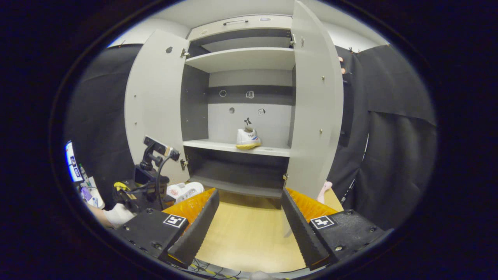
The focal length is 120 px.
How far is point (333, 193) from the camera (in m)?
0.621
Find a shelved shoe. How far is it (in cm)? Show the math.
Position in the image: (248, 139)
Edge pixels: (236, 141), (257, 134)
Span in the image = √((257 - 236)² + (141 - 134)²) = 22 px
True span ≈ 8.4 cm
Depth = focal length × true span / span in the image = 120 × 8.4 / 22 = 45.8 cm
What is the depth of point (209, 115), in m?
0.734
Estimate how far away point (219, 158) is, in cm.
76.1
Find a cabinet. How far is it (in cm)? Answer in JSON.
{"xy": [241, 58], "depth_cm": 43.5}
